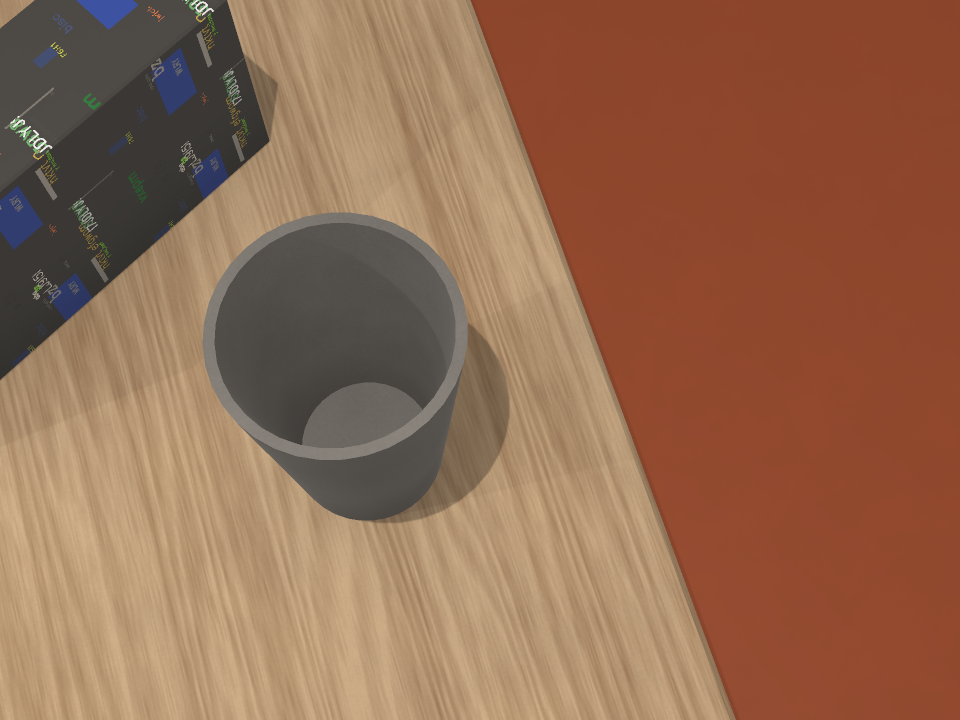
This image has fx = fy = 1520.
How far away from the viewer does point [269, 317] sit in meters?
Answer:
Roughly 0.416 m.
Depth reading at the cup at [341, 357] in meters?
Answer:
Roughly 0.460 m.
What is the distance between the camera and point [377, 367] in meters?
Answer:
Roughly 0.468 m.
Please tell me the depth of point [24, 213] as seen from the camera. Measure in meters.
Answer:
Roughly 0.430 m.
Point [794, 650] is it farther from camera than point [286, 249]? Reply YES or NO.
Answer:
YES.
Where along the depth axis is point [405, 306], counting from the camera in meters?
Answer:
Roughly 0.423 m.
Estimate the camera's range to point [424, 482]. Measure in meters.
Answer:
Roughly 0.450 m.
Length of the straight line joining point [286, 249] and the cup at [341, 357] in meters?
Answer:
Roughly 0.070 m.
